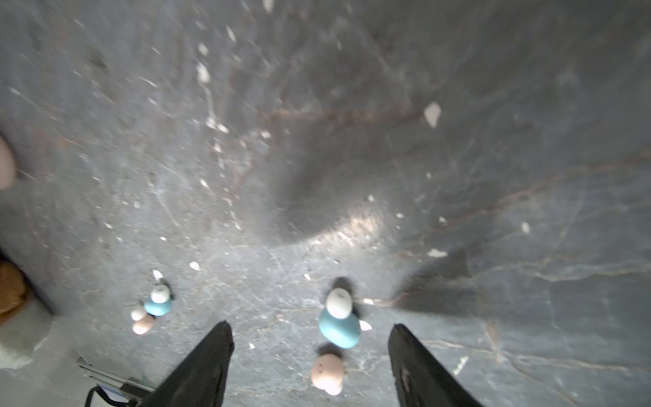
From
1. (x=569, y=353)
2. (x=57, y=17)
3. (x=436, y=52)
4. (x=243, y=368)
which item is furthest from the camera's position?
(x=243, y=368)

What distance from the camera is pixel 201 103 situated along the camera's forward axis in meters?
0.097

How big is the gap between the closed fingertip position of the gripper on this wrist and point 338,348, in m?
0.051

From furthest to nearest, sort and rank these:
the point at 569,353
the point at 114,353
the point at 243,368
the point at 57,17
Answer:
the point at 114,353 → the point at 243,368 → the point at 57,17 → the point at 569,353

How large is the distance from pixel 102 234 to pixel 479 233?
252mm

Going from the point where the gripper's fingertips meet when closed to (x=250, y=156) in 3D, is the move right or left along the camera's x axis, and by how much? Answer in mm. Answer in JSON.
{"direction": "left", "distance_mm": 26}

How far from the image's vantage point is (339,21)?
0.067 meters

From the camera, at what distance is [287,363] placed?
16.2 cm

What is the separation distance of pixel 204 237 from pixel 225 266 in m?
0.021

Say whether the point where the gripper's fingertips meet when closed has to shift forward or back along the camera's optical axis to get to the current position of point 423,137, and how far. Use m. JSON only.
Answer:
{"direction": "back", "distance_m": 0.022}

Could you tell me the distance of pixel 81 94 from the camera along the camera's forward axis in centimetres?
12.3

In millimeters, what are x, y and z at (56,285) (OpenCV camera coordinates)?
(-342, 102, 306)

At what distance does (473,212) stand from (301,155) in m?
0.063

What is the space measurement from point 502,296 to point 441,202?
0.137 ft

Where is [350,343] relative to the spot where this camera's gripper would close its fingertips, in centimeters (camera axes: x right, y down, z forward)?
(2.0, 1.3, 1.6)

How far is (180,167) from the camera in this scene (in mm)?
119

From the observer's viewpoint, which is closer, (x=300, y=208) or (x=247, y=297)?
(x=300, y=208)

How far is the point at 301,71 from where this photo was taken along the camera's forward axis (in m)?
0.077

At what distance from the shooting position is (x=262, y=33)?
7.7 cm

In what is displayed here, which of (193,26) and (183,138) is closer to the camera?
(193,26)

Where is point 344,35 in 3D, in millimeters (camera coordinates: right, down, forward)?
(10, -47, 68)

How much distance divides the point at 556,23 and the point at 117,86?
0.532 ft

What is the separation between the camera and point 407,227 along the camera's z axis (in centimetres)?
8.7

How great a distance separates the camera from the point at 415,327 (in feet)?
0.347

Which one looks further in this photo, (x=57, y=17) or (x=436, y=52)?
(x=57, y=17)

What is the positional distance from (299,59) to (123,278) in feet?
0.783

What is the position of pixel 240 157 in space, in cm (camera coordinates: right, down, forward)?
(-3.1, -2.0, 10.2)
